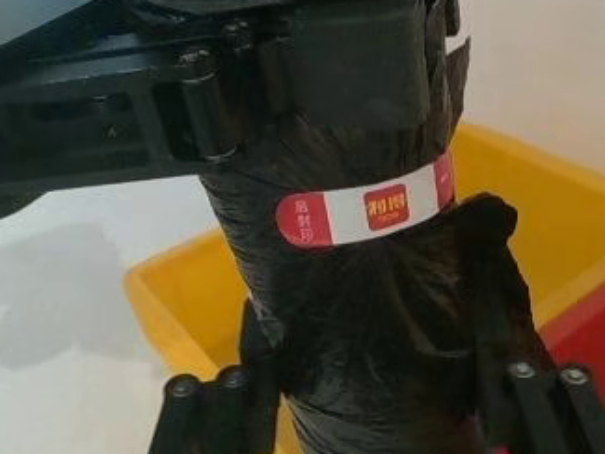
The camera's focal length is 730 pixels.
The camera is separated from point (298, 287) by 15.2 cm.
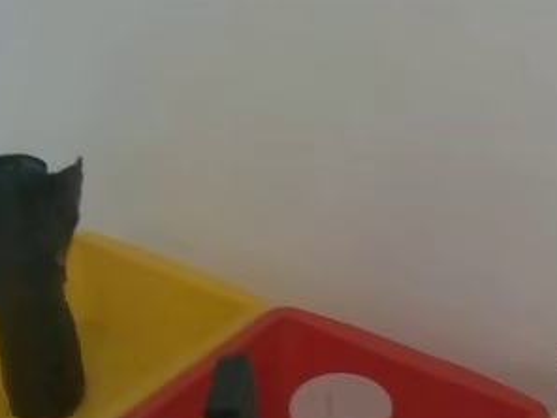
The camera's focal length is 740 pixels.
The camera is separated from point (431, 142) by 43.5 cm.
